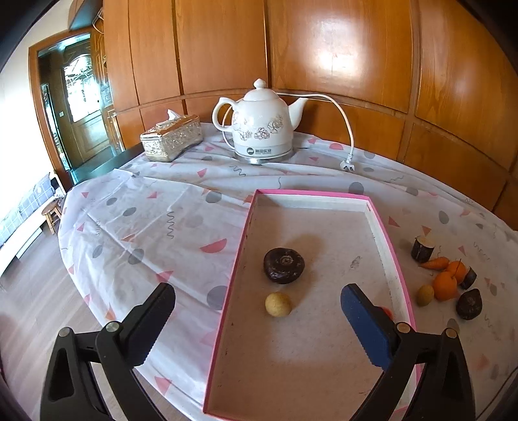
Question: Could a parallel gripper set to 6.1 cm close around the dark round fruit at (283, 265)?
A) Yes
B) No
Answer: A

Question: Quick one: depth of the white electric kettle?
A) 9.7 cm
B) 4.8 cm
C) 19.5 cm
D) 39.1 cm
Answer: D

Question: Which of the dark round fruit at (283, 265) and the pink-rimmed tray is the camera farther from?
A) the pink-rimmed tray
B) the dark round fruit
Answer: B

